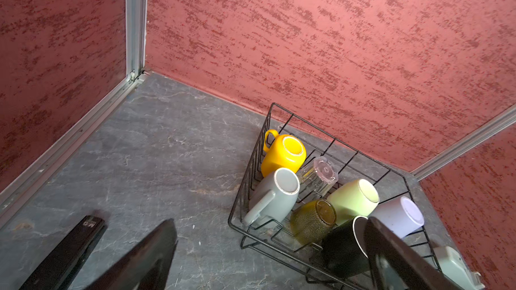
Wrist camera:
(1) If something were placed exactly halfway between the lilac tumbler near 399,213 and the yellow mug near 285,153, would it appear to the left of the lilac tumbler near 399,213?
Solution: Yes
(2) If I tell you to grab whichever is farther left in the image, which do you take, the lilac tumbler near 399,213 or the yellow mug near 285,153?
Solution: The yellow mug
